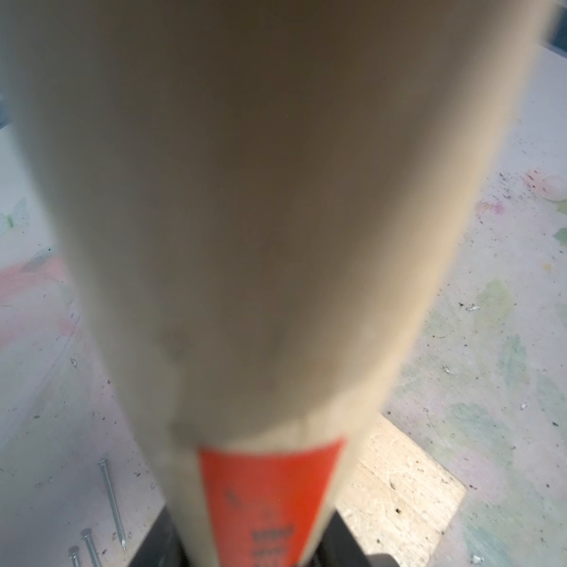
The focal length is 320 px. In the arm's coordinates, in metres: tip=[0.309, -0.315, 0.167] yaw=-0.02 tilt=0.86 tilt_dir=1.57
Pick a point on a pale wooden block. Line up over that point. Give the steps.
Pale wooden block: at (400, 481)
Going straight down, the gripper lands at: (251, 458)
Gap right in the picture ≈ 0.093 m
Gap up in the picture ≈ -0.010 m
Picture right, in the arm's axes = (cos(yaw), sin(yaw)) = (cos(-0.02), sin(-0.02)) = (1.000, -0.020)
Picture up, in the arm's axes = (-sin(yaw), cos(yaw)) = (0.020, 1.000)
Move = gap right × picture right + gap up × picture up = 0.093 × (1.000, -0.020) + (-0.010) × (0.020, 1.000) = (0.093, -0.012) m
New position = tip + move = (0.309, -0.315) + (0.093, -0.012) = (0.402, -0.327) m
Length of the move = √(0.093² + (-0.012)²) = 0.094 m
Lined up to begin with (within 0.02 m)? 0.094 ≥ 0.02, so no
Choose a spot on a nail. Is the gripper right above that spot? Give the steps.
Nail: at (101, 463)
Going straight down, the gripper lands at: (251, 458)
Gap right in the picture ≈ -0.113 m
Gap up in the picture ≈ -0.003 m
Picture right, in the arm's axes = (cos(yaw), sin(yaw)) = (cos(-0.02), sin(-0.02)) = (1.000, -0.020)
Picture up, in the arm's axes = (-sin(yaw), cos(yaw)) = (0.020, 1.000)
Move = gap right × picture right + gap up × picture up = -0.113 × (1.000, -0.020) + (-0.003) × (0.020, 1.000) = (-0.113, -0.001) m
New position = tip + move = (0.309, -0.315) + (-0.113, -0.001) = (0.196, -0.316) m
Length of the move = √((-0.113)² + (-0.001)²) = 0.113 m
Lined up (within 0.02 m)? 0.113 ≥ 0.02, so no
